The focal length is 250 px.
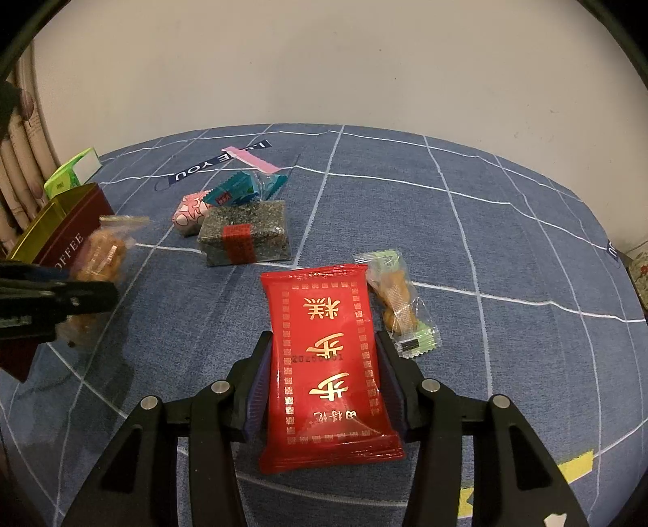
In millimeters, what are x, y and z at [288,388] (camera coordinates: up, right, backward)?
(-48, -15, -98)

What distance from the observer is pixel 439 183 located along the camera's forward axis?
23.1cm

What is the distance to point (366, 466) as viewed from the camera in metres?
0.088

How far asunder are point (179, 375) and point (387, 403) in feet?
0.355

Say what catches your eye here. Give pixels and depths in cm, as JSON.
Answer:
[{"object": "red packet", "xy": [328, 356], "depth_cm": 10.7}]

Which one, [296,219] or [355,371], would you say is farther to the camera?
[296,219]

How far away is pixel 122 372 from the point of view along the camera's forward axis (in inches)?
4.33

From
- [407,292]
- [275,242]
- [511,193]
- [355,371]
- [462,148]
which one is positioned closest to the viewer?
[355,371]

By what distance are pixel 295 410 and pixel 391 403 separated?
0.130 ft

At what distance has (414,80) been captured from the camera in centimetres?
26.4

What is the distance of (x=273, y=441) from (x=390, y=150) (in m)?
0.316

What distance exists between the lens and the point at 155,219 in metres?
0.204

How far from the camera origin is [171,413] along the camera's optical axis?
0.206 feet

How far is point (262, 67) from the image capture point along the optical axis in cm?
28.7

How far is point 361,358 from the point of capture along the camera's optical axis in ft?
0.351

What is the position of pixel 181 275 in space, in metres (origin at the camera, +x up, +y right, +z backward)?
(0.000, -0.101, -0.158)

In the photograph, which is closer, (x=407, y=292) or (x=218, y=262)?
(x=407, y=292)

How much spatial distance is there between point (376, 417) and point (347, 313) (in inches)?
2.03
